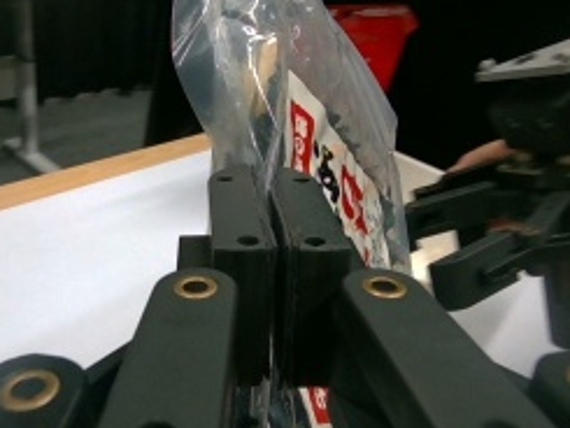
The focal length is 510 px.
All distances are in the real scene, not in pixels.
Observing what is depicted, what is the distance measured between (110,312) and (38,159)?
5.636ft

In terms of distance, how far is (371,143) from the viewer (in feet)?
0.549

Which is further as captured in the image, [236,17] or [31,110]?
[31,110]

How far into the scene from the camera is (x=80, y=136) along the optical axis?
7.145 feet

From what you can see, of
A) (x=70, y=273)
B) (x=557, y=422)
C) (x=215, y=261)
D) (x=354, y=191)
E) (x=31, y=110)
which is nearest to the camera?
(x=557, y=422)

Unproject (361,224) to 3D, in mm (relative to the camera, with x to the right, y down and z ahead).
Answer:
(24, 4, 166)

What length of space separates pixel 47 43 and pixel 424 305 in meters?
2.599

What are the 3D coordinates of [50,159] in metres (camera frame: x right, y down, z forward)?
(-0.936, -0.218, 1.924)

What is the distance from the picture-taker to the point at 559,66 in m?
0.254

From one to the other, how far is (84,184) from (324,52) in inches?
19.18

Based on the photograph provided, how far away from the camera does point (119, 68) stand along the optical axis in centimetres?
266.2

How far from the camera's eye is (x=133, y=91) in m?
2.802

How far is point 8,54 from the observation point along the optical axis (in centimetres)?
179.1

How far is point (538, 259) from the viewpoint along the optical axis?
229mm

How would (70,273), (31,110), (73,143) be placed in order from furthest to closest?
(73,143) → (31,110) → (70,273)

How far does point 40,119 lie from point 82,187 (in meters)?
1.987

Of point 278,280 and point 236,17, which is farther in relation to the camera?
point 236,17

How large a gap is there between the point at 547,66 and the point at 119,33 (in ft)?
8.711

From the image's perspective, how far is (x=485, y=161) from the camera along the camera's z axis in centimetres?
30.6

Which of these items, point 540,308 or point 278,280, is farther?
point 540,308

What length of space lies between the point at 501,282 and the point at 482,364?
0.180 metres

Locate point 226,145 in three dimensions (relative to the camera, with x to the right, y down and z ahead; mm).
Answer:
(-16, -18, 132)

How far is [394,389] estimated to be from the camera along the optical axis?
6.3 cm
